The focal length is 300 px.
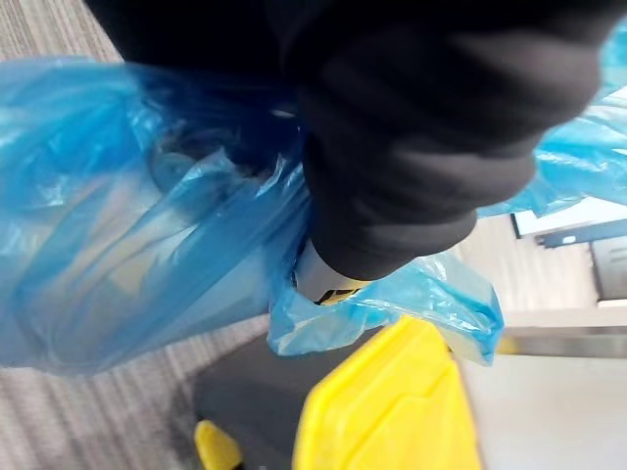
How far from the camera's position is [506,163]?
61 mm

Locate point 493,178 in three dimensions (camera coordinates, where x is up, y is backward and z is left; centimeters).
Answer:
(1.4, -6.3, -3.7)

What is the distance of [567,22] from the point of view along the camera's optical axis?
0.04 meters

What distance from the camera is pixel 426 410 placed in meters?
0.35

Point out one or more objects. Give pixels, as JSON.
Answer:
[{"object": "bag", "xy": [127, 255]}]

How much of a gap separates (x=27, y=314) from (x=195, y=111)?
0.398 feet

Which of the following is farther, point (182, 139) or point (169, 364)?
point (169, 364)

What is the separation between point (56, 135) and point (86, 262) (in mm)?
51

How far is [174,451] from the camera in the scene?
0.53 m

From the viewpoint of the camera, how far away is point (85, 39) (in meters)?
0.54

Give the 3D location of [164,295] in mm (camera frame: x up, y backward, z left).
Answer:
(-22, -130, 69)

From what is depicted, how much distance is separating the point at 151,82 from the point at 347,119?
0.08 m

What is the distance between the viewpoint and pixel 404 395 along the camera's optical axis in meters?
0.34

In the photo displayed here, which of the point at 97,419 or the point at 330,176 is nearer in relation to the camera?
the point at 330,176

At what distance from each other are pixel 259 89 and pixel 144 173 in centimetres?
5.8

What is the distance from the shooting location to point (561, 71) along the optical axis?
0.141ft

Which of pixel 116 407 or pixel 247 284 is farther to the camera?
pixel 116 407

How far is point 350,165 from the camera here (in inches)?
2.76
